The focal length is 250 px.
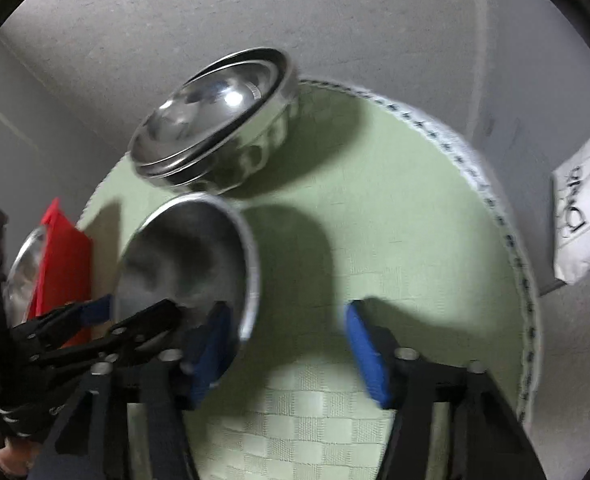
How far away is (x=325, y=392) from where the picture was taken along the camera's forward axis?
11.2 centimetres

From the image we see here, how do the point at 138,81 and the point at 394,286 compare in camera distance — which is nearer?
the point at 394,286

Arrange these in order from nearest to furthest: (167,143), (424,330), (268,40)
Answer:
(424,330)
(167,143)
(268,40)

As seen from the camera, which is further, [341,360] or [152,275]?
[152,275]

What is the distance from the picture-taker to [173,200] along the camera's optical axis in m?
0.142

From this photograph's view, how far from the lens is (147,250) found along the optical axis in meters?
0.147

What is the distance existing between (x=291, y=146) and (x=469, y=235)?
0.141m

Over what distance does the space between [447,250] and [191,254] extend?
0.153 m

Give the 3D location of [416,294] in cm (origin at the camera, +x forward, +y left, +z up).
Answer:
(11.6, -6.3, -2.8)

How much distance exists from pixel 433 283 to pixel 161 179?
0.554 feet

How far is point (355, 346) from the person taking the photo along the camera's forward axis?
0.312 feet

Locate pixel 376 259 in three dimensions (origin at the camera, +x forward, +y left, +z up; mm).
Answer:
(131, -44, -11)

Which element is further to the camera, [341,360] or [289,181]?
[289,181]

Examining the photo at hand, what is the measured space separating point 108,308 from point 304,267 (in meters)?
0.130

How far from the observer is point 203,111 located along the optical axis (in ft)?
0.616

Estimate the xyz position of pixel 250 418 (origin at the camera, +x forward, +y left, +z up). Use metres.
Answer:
(0.117, 0.026, -0.104)

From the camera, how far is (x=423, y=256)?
0.122m

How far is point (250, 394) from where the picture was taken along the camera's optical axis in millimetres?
124

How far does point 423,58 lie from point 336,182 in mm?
1067

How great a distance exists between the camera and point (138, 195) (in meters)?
0.248

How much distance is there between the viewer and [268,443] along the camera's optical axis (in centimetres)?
10.8

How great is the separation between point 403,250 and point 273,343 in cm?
8.9

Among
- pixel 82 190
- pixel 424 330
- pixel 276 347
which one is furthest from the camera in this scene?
pixel 82 190
